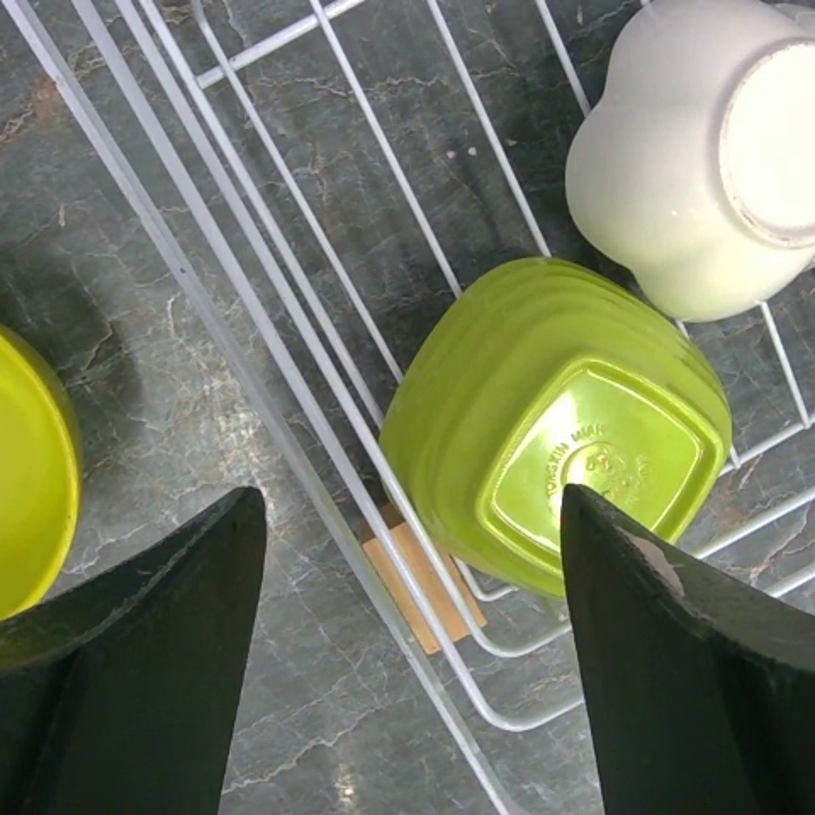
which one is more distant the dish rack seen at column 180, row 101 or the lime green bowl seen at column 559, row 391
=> the dish rack
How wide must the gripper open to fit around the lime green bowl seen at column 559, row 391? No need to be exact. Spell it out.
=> nine centimetres
